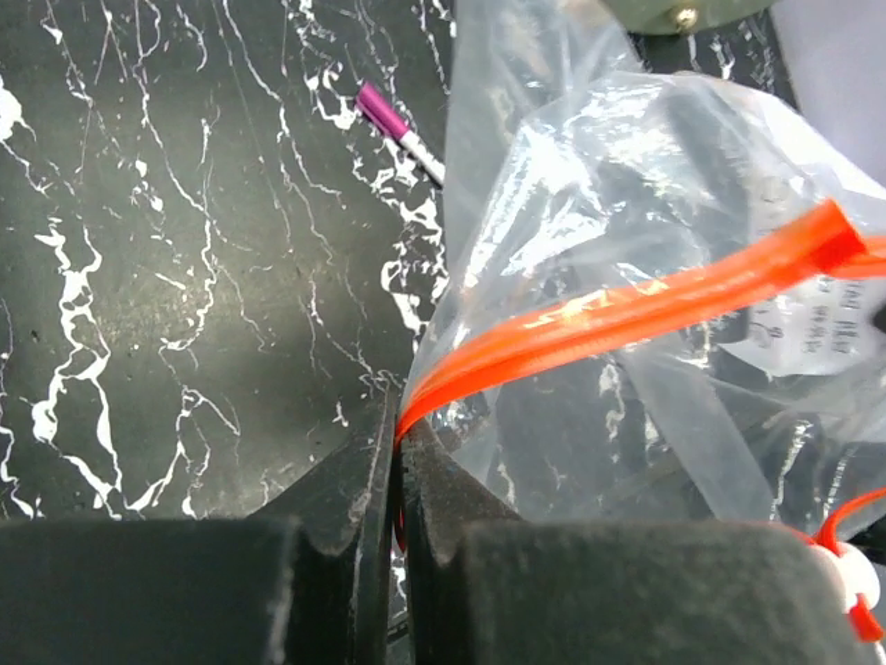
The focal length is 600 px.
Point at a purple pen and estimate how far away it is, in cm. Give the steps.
Pixel: (373, 104)
Edge pixels: (360, 90), (442, 183)
Size in the image = sqrt((442 - 360)^2 + (183 - 90)^2) = 124 px
Physical size: about 8.2 cm
Distance from the camera = focal length * physical size / size in the image = 600 * 8.2 / 124 = 39.7 cm
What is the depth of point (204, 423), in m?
0.338
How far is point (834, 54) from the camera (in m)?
0.633
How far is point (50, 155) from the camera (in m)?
0.317
